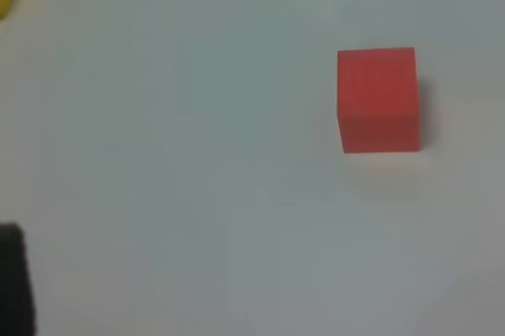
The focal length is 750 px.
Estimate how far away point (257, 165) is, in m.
0.400
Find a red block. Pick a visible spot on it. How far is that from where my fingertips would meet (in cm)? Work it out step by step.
Where the fingertips would meet: at (273, 248), depth ≈ 12.0 cm
Red block: at (377, 81), depth ≈ 38.0 cm
Ahead = object depth - fingertip depth = 38.0 - 12.0 = 26.0 cm
Right of the fingertips ≈ 5.8 cm
Down from the fingertips ≈ -1.9 cm
Straight-line distance = √(ahead² + right² + down²) = √(26.0² + 5.8² + (-1.9)²) = 26.7 cm
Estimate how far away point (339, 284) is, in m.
0.354
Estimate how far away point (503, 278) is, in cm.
34.3
